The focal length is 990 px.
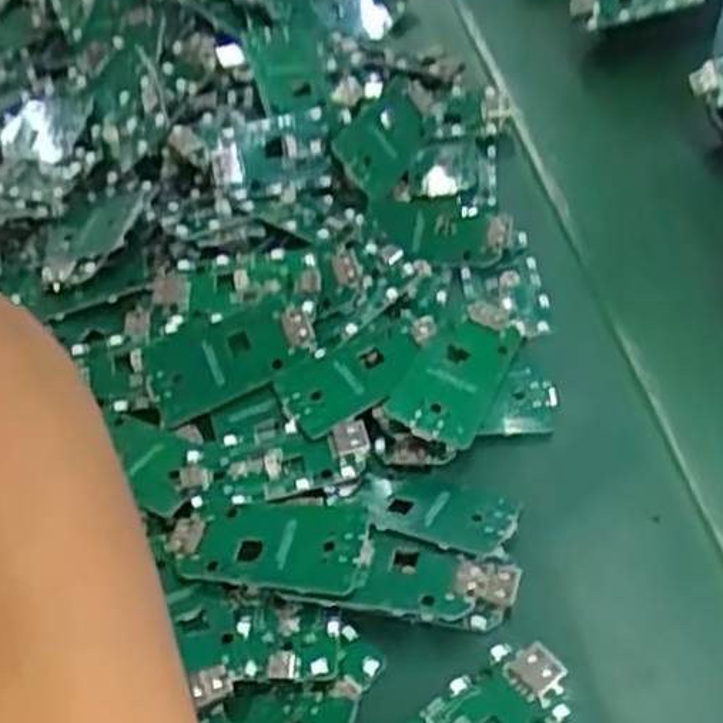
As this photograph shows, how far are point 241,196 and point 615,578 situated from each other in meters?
0.219

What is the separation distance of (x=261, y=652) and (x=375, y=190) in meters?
0.207

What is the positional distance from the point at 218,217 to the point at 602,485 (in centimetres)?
19.4

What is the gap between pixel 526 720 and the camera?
0.273 metres

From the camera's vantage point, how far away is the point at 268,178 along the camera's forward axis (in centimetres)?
41.7

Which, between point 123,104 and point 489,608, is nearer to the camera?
point 489,608

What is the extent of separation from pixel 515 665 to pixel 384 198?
212 millimetres

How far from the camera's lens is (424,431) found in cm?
33.5

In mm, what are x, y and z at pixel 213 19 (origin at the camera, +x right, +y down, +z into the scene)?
(-68, -157, 465)

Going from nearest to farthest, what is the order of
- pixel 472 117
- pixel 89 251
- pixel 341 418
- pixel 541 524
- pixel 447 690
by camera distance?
pixel 447 690, pixel 541 524, pixel 341 418, pixel 89 251, pixel 472 117

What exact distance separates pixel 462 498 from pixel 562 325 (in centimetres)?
8.8

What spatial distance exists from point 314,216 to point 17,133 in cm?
16.5

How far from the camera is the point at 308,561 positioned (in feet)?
0.992

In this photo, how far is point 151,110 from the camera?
0.423 m

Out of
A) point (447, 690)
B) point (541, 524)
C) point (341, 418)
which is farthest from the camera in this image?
point (341, 418)

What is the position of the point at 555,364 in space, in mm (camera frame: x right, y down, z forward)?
(70, 1, 358)

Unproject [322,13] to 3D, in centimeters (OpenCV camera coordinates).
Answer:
(-1.9, -16.9, 49.1)

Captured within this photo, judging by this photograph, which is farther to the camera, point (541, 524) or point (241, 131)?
point (241, 131)

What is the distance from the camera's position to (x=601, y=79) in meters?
0.501

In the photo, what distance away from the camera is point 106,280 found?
398 mm

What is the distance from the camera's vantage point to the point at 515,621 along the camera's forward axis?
29.5 centimetres

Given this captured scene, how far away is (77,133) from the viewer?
446 mm

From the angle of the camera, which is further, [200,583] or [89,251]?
[89,251]
